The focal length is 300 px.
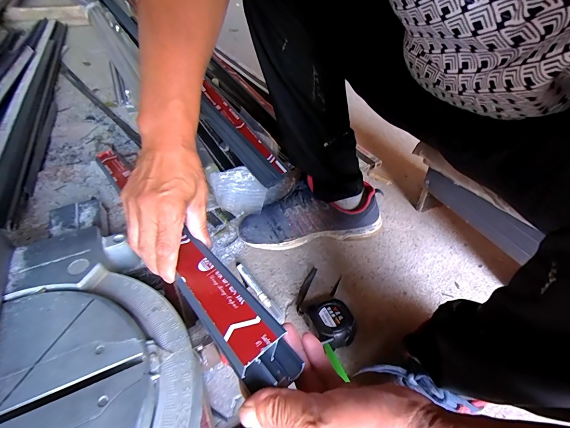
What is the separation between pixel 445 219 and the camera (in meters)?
0.661

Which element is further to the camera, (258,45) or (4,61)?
(4,61)

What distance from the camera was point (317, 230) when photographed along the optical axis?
1.943 ft

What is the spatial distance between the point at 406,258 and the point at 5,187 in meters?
0.779

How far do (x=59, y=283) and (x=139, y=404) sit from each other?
0.206 metres

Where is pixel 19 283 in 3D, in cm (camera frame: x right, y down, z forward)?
(-34.4, 8.9, 39.4)

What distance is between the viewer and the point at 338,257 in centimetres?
58.1

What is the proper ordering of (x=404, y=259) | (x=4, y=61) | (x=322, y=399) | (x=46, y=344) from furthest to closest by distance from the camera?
1. (x=4, y=61)
2. (x=404, y=259)
3. (x=46, y=344)
4. (x=322, y=399)

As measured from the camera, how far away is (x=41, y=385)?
12.20 inches

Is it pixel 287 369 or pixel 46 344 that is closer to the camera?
pixel 287 369

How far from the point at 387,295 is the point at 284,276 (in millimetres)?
182

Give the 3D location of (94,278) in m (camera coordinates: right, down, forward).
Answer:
(-0.258, 0.087, 0.411)

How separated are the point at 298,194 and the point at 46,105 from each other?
0.866 metres

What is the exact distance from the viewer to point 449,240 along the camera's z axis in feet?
2.035

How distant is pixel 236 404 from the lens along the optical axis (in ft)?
1.300

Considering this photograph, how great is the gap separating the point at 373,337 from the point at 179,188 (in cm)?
35.8

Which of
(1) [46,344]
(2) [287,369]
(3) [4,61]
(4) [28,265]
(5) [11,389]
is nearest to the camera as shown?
(2) [287,369]

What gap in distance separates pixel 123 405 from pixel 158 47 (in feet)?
1.171

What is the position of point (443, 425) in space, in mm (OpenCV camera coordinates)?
(99, 133, 191)

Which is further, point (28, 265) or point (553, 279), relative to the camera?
point (28, 265)

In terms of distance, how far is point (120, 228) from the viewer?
582 mm

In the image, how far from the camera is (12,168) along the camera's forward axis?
2.123 feet

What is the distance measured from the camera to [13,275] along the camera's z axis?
399mm
